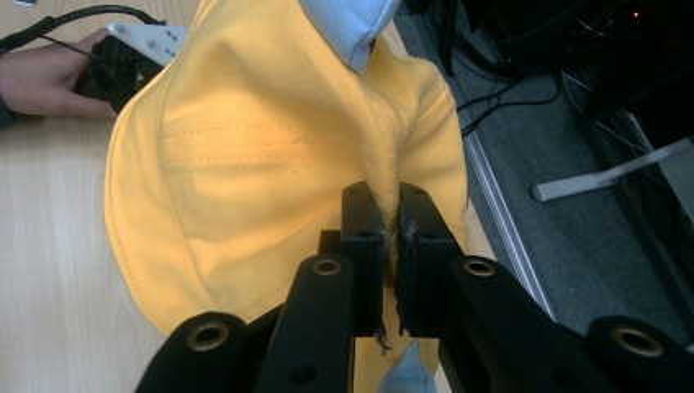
(1) How far does the spot at <555, 23> lie from the point of view of this shot, in centimeters? Round it. Reply in plain English.
Solution: I'd estimate 128 centimeters.
(2) dist the spot at <467, 352> to the spot at <131, 313>, in centimeters? Round it. Reply in plain English.
Solution: My estimate is 39 centimeters.
(3) Give the depth of the spot at <480, 233> relative to the camera. [centimeters] Round it. Reply in plain English.
Solution: The camera is 53 centimeters from the spot at <480, 233>.
(4) Say the depth of the spot at <31, 192>. [centimeters] Round it. Reply in plain English.
Solution: 37 centimeters, roughly.
